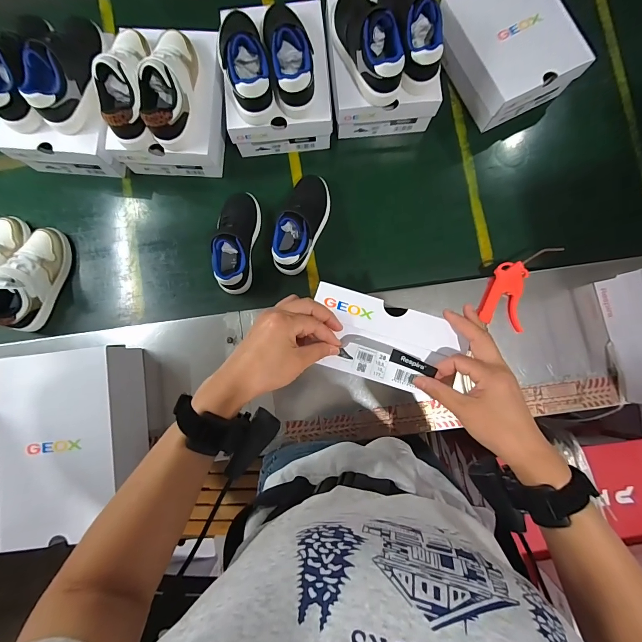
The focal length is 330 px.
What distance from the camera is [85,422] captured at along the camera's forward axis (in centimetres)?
50.7

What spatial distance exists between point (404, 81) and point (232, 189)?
38.0cm

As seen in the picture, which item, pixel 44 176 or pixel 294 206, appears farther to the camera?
pixel 44 176

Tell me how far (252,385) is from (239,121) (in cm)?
50.0

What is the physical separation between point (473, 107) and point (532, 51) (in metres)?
0.115

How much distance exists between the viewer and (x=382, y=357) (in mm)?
382

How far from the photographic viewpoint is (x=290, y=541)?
7.39 inches

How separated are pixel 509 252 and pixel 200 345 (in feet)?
2.074

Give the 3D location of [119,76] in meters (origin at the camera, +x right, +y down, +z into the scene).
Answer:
(-0.310, -0.377, 0.512)

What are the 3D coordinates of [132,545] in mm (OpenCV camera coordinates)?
(-158, 188, 279)

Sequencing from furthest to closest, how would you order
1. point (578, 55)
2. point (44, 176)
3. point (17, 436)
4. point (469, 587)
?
1. point (44, 176)
2. point (578, 55)
3. point (17, 436)
4. point (469, 587)

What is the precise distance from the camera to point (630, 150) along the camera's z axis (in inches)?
27.24

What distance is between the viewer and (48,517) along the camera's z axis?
0.505 m

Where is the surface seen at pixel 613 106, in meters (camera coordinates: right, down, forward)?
(0.620, -0.455, 0.703)

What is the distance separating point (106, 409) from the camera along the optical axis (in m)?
0.507

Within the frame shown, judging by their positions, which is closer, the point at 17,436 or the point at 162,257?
the point at 17,436

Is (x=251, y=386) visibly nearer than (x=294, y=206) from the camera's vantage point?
Yes

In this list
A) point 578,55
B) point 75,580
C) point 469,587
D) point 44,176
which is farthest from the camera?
point 44,176

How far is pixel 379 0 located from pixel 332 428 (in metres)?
0.759

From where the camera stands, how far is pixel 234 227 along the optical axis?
59.0 centimetres

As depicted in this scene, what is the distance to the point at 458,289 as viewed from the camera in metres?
0.642

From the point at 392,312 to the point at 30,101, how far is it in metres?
0.648

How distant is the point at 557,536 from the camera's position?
29.9cm
